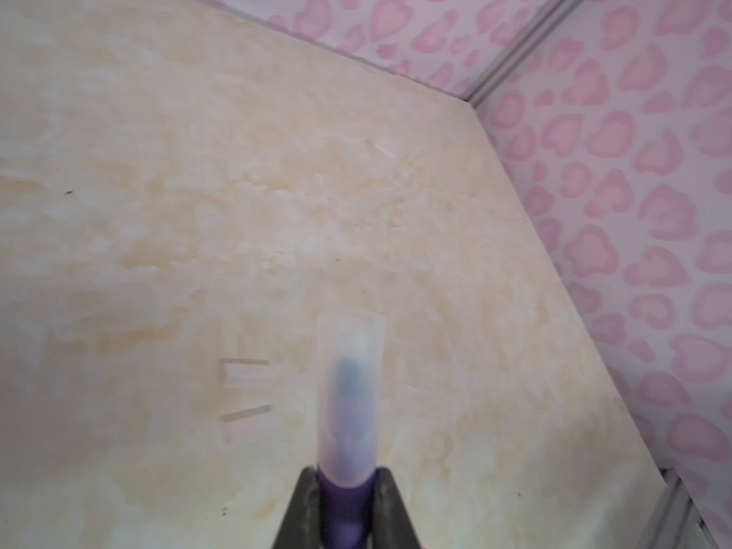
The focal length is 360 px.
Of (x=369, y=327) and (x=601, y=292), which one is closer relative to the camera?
(x=369, y=327)

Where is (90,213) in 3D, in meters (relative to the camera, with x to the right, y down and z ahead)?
(-0.189, -0.039, 0.234)

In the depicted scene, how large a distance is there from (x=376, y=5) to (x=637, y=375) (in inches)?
27.46

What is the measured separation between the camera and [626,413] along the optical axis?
57.7 centimetres

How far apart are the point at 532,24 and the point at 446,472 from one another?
2.392ft

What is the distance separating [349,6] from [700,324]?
0.68 m

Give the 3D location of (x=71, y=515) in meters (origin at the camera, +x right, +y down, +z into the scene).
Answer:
(-0.150, 0.115, 0.169)

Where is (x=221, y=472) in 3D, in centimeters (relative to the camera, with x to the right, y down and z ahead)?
(-9.2, 11.7, 21.7)

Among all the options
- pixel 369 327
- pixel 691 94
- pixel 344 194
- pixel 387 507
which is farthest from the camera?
pixel 691 94

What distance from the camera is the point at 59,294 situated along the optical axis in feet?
0.67

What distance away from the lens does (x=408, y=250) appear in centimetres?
42.6

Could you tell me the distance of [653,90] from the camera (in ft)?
1.92

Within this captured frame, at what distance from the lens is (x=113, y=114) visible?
27.4 cm

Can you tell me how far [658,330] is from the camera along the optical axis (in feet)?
1.97

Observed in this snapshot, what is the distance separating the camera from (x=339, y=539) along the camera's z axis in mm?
82

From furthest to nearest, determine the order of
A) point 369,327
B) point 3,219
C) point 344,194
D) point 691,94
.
point 691,94, point 344,194, point 369,327, point 3,219

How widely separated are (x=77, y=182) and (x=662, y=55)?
2.535 feet

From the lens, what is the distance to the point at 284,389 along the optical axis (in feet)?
0.87

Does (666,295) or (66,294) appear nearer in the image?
(66,294)

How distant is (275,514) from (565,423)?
1.302 ft

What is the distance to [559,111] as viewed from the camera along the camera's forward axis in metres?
0.68

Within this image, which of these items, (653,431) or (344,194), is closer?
(344,194)

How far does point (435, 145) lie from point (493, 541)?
49.2 cm
